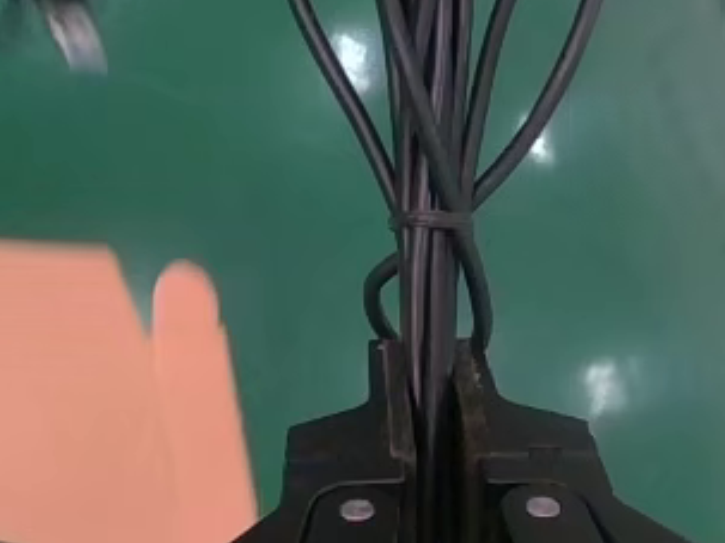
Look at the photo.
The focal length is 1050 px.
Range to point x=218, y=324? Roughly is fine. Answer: 62 cm.
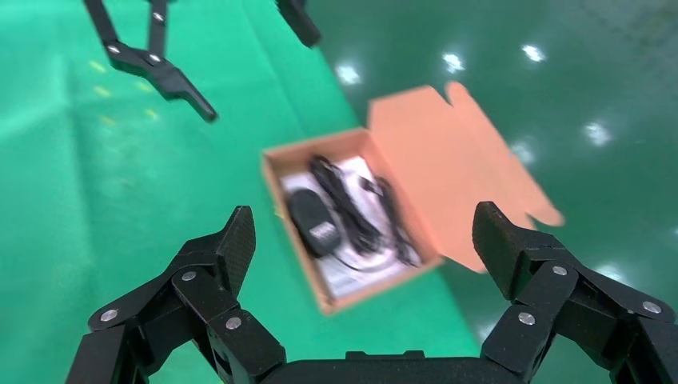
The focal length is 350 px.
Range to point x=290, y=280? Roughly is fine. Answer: 48 cm.
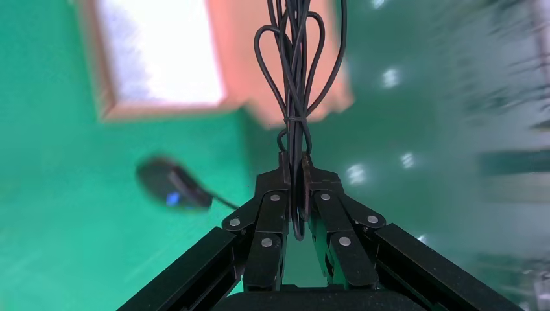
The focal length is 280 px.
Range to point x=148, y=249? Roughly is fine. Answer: 34 cm.
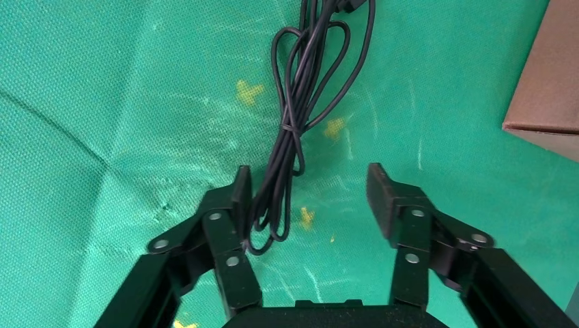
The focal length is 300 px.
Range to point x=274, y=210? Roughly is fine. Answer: 17 cm.
